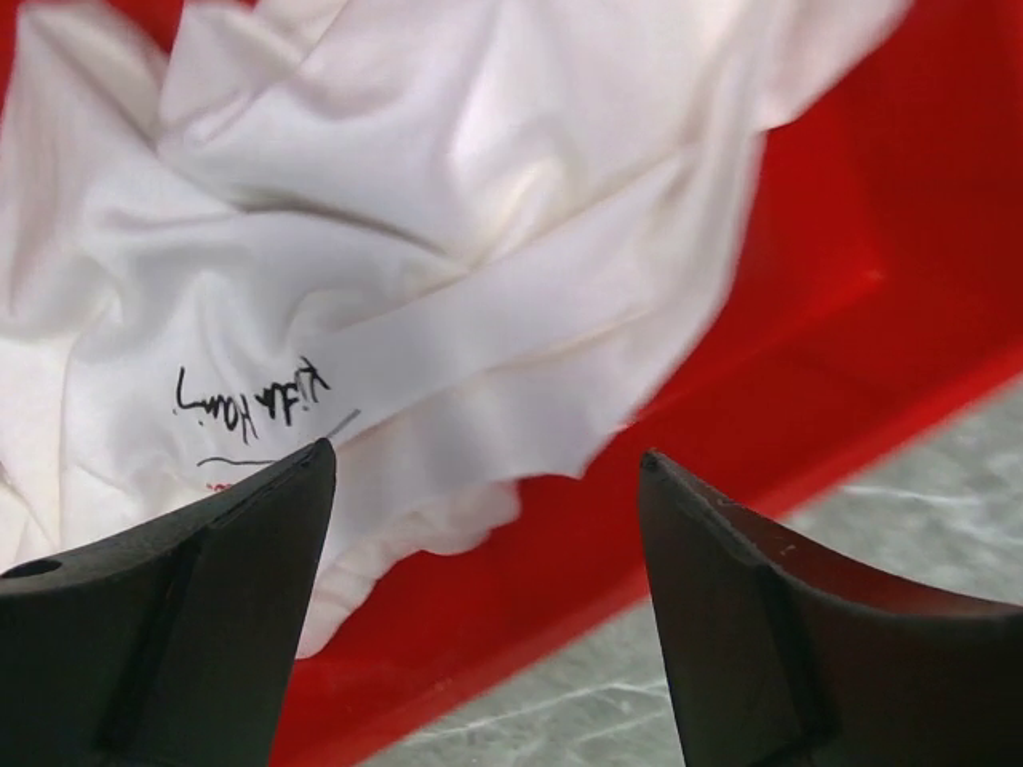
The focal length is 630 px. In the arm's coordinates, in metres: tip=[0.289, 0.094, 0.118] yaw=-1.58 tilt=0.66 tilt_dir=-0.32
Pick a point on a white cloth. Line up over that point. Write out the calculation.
White cloth: at (214, 224)
Going straight down, the gripper lands at: (452, 399)
Gap right in the image ≈ -0.070 m
Gap up in the image ≈ 0.053 m
Image right, in the arm's axes = (cos(yaw), sin(yaw)) = (cos(-1.58), sin(-1.58)) = (-0.009, -1.000)
Image up, in the arm's axes = (-sin(yaw), cos(yaw)) = (1.000, -0.009)
Move = gap right * image right + gap up * image up = -0.070 * (-0.009, -1.000) + 0.053 * (1.000, -0.009) = (0.054, 0.070) m
Target = tip + move = (0.289, 0.094) + (0.054, 0.070) = (0.343, 0.164) m
Distance to move = sqrt(0.054^2 + 0.070^2) = 0.088 m
Lined up before moving (within 0.02 m)? 0.088 >= 0.02, so no
